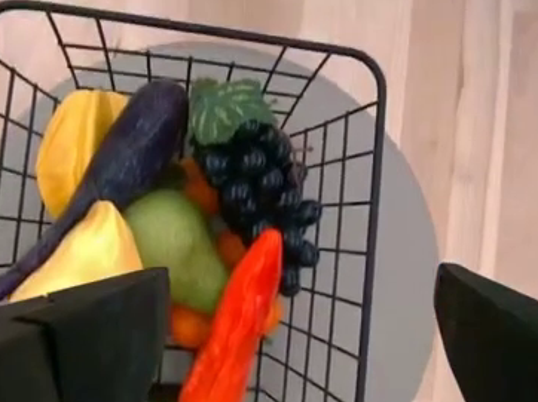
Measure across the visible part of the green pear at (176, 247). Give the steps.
True span ≈ 8.7 cm
Edge pixels: (154, 190), (202, 312)
Span in the image = √((202 − 154)² + (312 − 190)²) = 131 px
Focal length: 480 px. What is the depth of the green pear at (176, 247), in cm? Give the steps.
Distance from the camera = focal length × true span / span in the image = 480 × 8.7 / 131 = 31.9 cm
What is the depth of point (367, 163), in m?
0.402
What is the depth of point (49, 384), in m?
0.062
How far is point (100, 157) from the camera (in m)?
0.290
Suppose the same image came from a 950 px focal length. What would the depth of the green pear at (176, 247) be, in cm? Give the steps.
Distance from the camera = focal length × true span / span in the image = 950 × 8.7 / 131 = 63.1 cm
